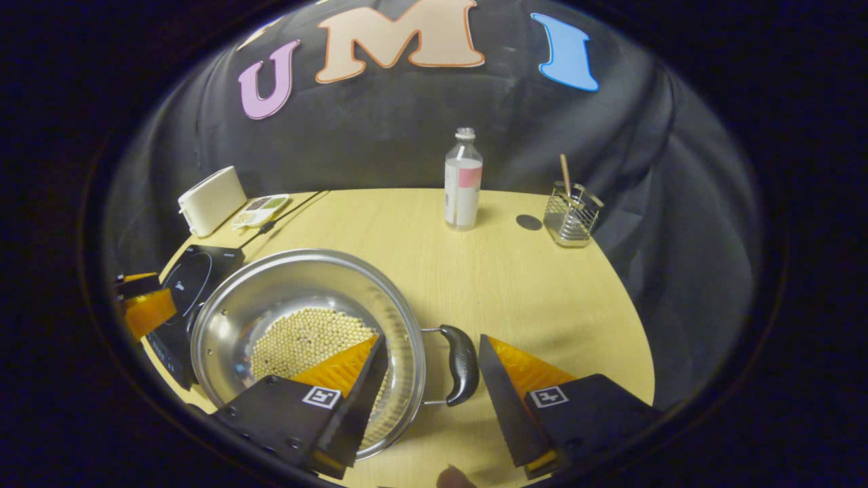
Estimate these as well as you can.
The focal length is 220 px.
Across the image, toward the bottle, which way does the pot at (300, 278) need to go? Left or right?
=> right
Is the bottle too wide to be grasped by fingers that can open only to 7.5 cm?
=> no
In image coordinates, must the pot at (300, 278) move up or down to reach the bottle?
=> up
